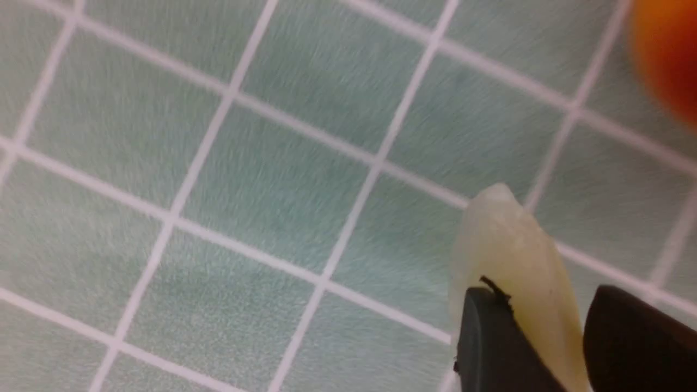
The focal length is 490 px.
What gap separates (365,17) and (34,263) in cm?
12.5

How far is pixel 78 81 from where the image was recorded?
149 mm

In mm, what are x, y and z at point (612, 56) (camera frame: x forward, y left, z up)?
(159, -84, 47)

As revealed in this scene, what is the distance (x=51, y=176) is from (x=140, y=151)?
0.03 m

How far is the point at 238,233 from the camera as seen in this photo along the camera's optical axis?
0.15 m

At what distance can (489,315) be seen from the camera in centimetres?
9.7

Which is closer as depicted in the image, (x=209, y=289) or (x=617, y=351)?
(x=617, y=351)

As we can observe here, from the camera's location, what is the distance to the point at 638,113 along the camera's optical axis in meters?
0.16

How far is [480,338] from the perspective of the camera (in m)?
0.09

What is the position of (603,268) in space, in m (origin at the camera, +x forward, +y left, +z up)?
(0.159, -0.081, -0.021)

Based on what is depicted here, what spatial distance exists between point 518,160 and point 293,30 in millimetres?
82

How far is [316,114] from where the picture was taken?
0.15 m

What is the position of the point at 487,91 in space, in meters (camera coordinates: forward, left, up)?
(0.157, -0.043, 0.035)

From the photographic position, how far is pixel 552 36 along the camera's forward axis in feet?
0.52

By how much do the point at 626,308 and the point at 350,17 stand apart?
0.11m

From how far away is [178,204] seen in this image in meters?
0.15

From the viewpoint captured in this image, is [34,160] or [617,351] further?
[34,160]

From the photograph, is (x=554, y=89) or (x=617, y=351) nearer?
(x=617, y=351)

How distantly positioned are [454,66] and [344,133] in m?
0.04

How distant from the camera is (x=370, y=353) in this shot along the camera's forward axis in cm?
15.4

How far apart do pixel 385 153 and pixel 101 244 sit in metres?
0.09
